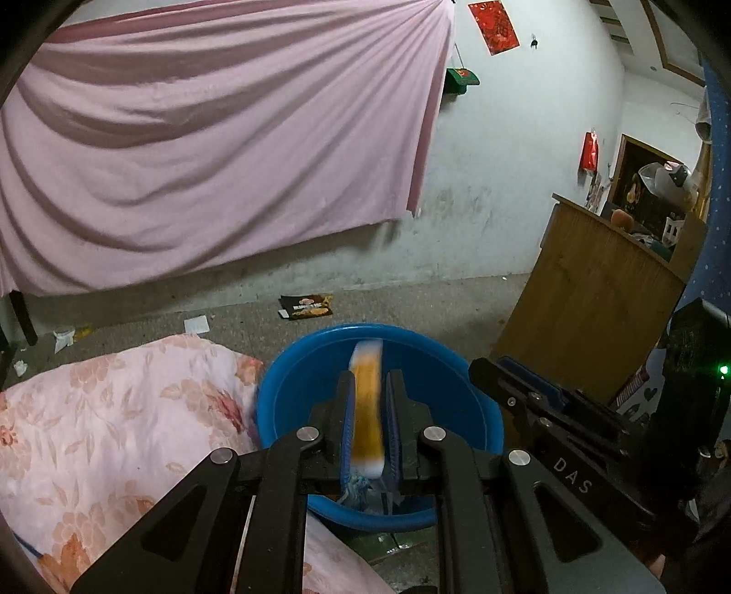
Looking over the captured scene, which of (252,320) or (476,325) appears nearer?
(252,320)

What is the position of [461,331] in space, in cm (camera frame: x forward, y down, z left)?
(125.2, 10.9, -44.2)

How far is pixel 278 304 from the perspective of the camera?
1.138 meters

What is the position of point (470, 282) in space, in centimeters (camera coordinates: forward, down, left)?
(170.2, -16.5, -66.1)

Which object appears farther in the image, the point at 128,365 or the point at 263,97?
the point at 263,97

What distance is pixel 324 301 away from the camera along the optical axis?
1.214 meters

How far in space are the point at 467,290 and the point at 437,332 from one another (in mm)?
527

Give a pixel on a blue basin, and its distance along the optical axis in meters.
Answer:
(457,361), 0.353 meters

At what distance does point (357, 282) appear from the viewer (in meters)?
1.321

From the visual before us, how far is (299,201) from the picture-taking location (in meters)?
0.887

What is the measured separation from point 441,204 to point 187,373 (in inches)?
51.97

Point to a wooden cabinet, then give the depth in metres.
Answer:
(590, 301), 0.506 metres

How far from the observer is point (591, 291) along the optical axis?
500mm

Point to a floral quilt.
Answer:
(114, 411)

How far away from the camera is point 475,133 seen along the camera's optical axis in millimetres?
1115

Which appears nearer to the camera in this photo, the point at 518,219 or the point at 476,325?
the point at 476,325

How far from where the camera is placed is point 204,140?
63.7 centimetres

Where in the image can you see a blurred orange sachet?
(368, 411)

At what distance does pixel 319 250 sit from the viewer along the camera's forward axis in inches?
44.37

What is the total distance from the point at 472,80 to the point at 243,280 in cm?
127.0

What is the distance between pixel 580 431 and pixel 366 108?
40.77 inches
